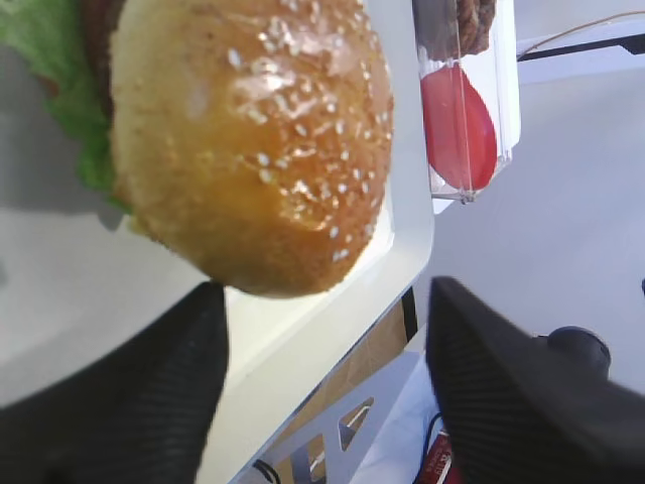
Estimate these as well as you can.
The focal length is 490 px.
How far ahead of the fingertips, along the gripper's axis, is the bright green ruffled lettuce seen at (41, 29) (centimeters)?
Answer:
1.3
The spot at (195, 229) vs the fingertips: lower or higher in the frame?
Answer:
higher
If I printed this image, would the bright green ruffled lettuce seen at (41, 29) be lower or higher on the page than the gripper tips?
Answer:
higher
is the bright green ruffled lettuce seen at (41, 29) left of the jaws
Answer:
yes
